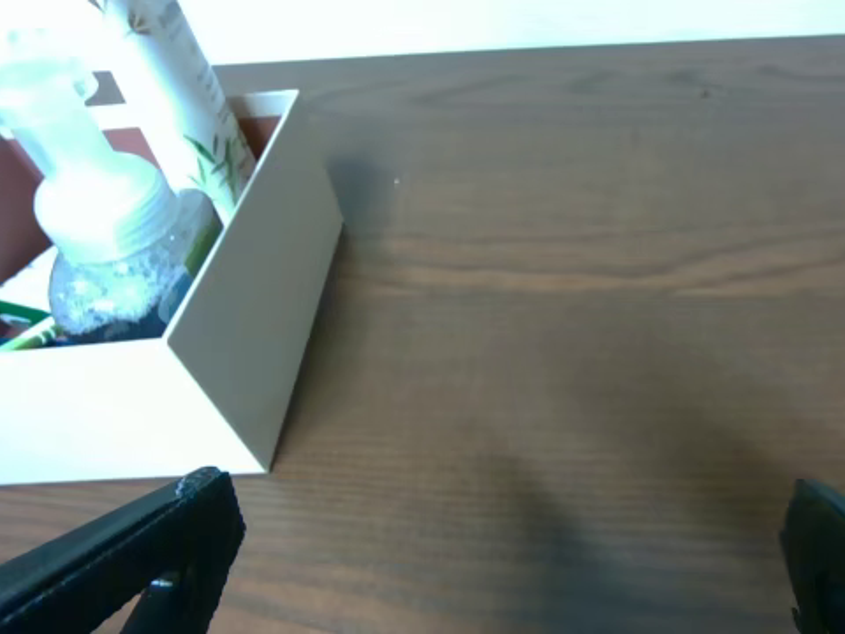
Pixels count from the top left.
Q1. Please say whether the box located at <152, 407> lies to the right of the robot's hand.
1: No
2: Yes
A1. 1: No

Q2. How far off is the bottle located at <164, 76> from the hand's fingertips?
1: 27.1 cm
2: 12.9 cm
A2. 1: 27.1 cm

Q3. What is the projected distance from the fingertips to the box located at <152, 407> along the approach direction?
1: 10.9 cm
2: 25.1 cm
3: 16.5 cm
4: 7.2 cm
A3. 1: 10.9 cm

